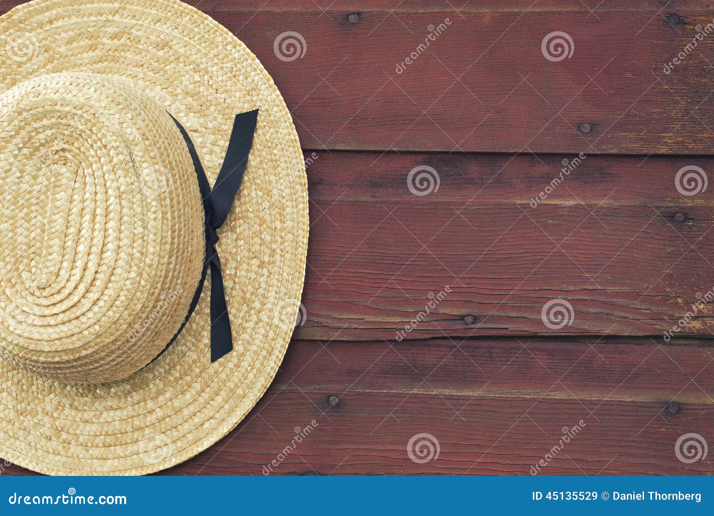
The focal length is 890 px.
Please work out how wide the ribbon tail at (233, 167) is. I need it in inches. 0.6 in
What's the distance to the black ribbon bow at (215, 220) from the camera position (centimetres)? 63.6 cm
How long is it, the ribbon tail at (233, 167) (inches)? 3.6 in
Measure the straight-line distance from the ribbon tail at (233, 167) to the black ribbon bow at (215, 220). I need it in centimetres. 4.1 cm
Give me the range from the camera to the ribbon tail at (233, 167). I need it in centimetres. 64.3 cm
